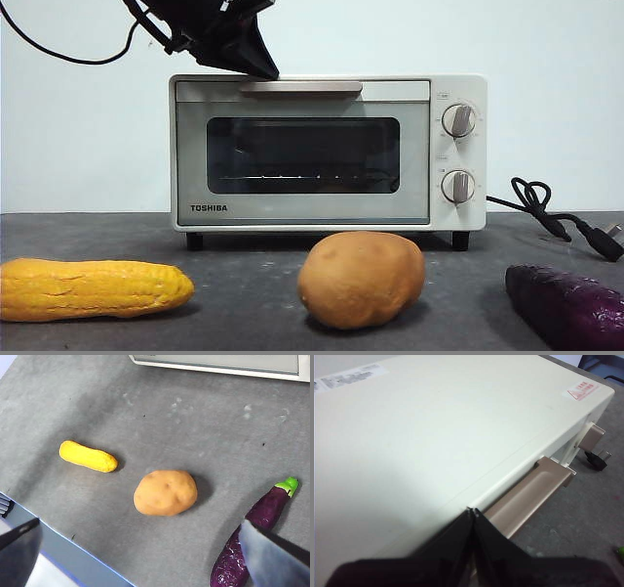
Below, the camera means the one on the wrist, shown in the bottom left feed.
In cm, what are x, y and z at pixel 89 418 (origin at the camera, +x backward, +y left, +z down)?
(-58.0, 13.6, -11.0)

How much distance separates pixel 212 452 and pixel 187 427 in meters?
0.065

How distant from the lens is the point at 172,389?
51.4 cm

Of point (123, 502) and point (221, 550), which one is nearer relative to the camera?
point (221, 550)

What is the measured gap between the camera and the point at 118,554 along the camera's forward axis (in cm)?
42.4

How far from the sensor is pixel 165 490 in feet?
1.207

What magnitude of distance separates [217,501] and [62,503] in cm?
28.2

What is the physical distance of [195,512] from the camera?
1.314ft

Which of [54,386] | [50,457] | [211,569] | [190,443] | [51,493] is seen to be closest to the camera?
[211,569]

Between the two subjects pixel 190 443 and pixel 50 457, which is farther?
pixel 50 457

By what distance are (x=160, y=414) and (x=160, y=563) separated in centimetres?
25.2

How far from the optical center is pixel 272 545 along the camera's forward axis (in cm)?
10.7

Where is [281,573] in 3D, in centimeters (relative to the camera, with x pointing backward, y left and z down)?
(-10.2, -4.4, 3.6)

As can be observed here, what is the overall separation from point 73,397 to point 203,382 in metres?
0.300

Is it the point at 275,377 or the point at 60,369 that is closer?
the point at 275,377

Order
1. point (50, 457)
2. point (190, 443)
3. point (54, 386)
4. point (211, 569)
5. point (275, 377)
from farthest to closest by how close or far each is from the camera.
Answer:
point (54, 386) → point (50, 457) → point (190, 443) → point (275, 377) → point (211, 569)

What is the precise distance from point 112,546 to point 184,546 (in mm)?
116

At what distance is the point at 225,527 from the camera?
0.375 metres

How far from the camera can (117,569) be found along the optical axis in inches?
16.26

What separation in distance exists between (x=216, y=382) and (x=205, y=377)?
0.025 meters

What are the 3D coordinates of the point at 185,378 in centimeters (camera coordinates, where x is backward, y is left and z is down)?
(-51.3, -5.4, -16.8)

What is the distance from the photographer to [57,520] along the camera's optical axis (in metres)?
0.502

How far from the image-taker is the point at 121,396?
56.4cm
